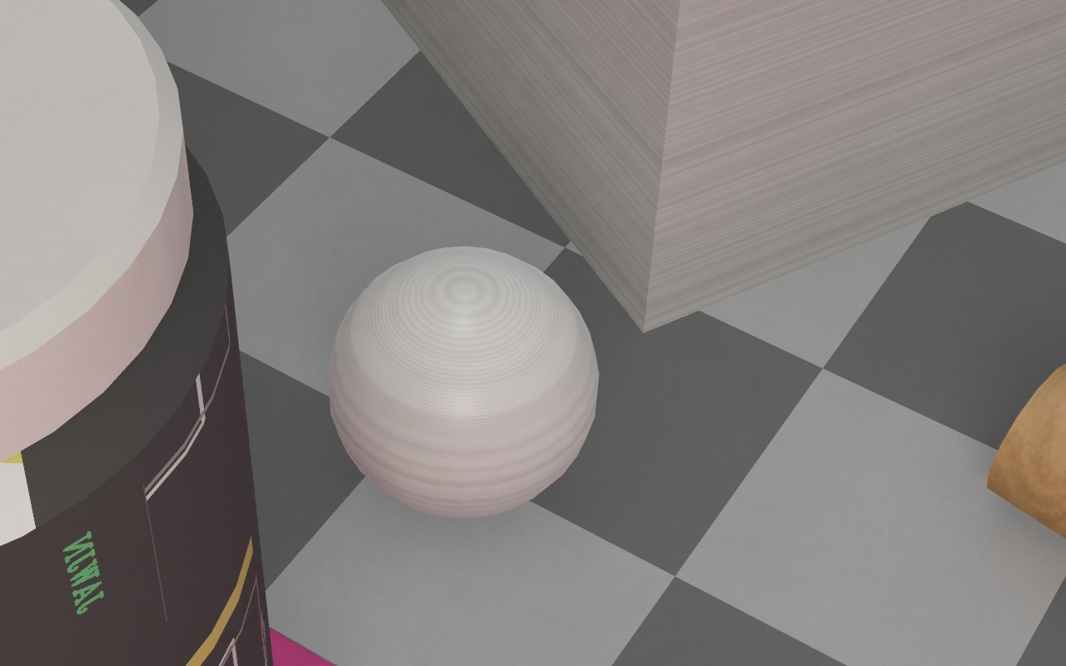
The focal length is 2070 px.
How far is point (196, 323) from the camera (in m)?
0.20
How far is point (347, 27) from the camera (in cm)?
41.8
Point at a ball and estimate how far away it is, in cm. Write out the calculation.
Position in the image: (463, 382)
Endpoints: (341, 321), (583, 442)
Size in the image = sqrt((583 - 341)^2 + (442 - 321)^2) = 271 px
Actual size: about 4.2 cm
Distance from the camera = focal length * actual size / size in the image = 2070 * 4.2 / 271 = 32.1 cm
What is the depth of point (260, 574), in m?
0.24
